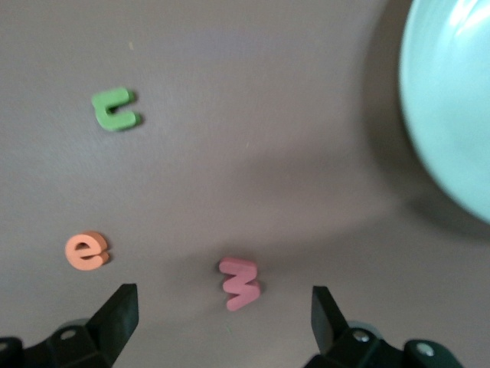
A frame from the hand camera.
fingertip distance (the blue plate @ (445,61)): 18.4 cm.
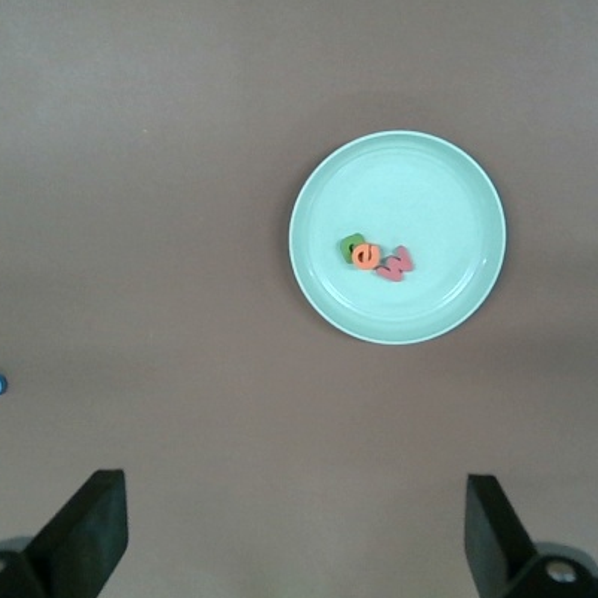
fingertip distance (the blue plate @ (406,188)): 40.3 cm.
